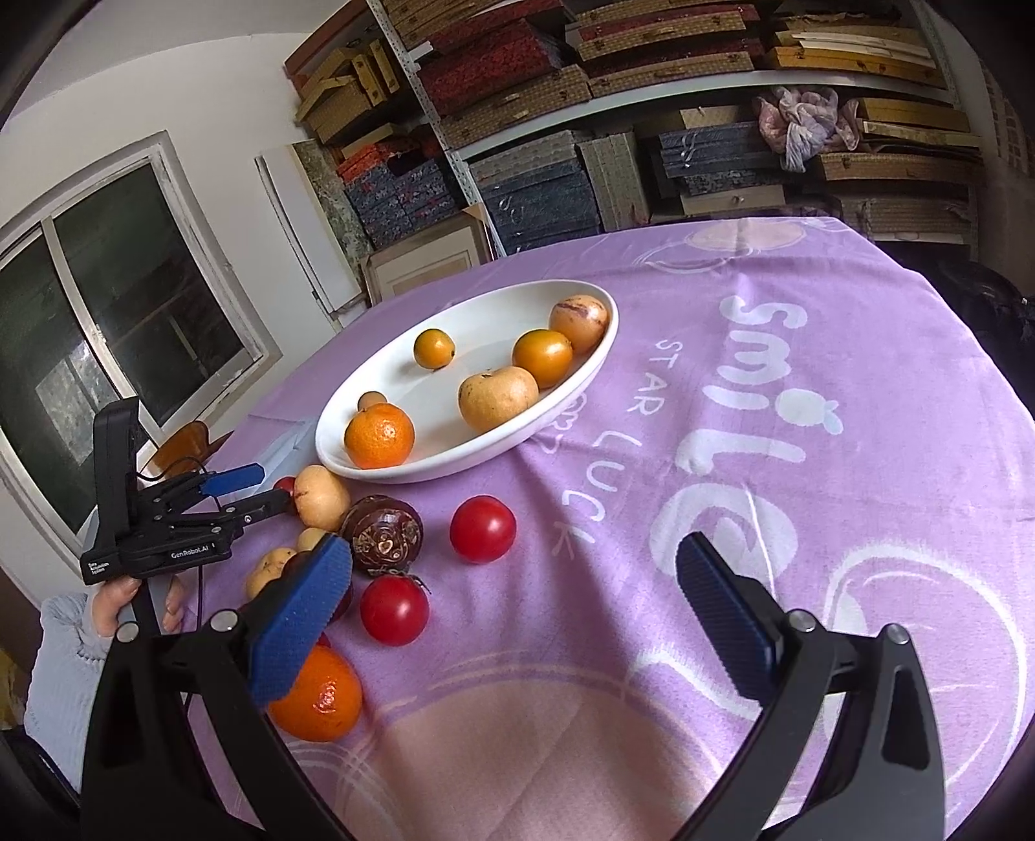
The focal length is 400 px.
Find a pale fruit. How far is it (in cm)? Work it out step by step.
Location: (490, 398)
Edge pixels: (460, 413), (532, 377)
Span in pixels = sqrt((532 - 460)^2 + (413 - 377)^2) = 80 px
True span ≈ 4.7 cm
Depth = focal length * true span / span in pixels = 400 * 4.7 / 80 = 23.5 cm
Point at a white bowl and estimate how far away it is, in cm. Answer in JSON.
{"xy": [483, 325], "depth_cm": 39.7}
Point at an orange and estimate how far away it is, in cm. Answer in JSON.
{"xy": [379, 436], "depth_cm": 24.3}
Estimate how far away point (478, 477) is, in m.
0.242
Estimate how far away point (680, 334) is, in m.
0.276
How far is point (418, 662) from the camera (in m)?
0.154
